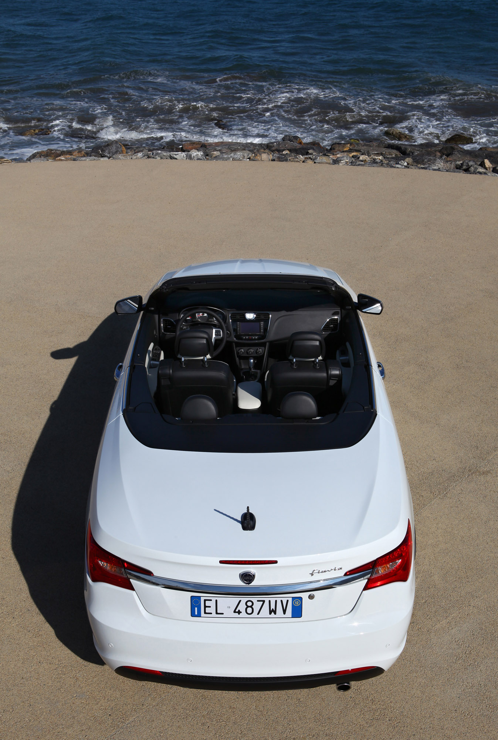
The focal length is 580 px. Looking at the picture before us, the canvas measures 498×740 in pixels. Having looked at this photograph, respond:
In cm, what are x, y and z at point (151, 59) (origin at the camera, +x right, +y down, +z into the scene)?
(-459, -1460, 2716)

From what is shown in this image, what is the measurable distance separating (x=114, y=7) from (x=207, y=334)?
4262 cm

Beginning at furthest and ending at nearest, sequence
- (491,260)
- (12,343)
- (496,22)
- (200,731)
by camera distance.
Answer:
(496,22)
(491,260)
(12,343)
(200,731)

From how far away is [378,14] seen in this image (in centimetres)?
3525

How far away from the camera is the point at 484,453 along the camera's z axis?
4457 millimetres

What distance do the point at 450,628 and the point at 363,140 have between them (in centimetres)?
1622

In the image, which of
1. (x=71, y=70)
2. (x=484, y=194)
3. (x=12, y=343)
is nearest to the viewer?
(x=12, y=343)

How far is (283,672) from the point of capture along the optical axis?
2354mm

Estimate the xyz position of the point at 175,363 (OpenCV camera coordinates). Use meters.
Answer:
(-0.45, -0.04, 3.55)

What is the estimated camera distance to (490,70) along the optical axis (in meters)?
25.1

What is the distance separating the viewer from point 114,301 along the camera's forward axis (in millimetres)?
6727

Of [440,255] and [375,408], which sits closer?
[375,408]

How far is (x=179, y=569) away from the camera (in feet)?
7.55

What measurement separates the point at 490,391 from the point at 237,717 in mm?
3586

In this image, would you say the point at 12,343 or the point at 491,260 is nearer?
the point at 12,343

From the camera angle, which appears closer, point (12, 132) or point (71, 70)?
point (12, 132)

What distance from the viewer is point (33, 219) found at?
8.91m

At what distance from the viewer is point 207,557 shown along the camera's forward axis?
2.30 meters

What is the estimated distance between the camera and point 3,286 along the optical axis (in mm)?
7051

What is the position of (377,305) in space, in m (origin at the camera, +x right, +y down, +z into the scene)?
(0.90, -0.45, 4.07)

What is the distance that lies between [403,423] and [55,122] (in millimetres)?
18656

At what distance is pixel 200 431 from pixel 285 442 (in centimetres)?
44

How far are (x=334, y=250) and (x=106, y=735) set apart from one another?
6.46m
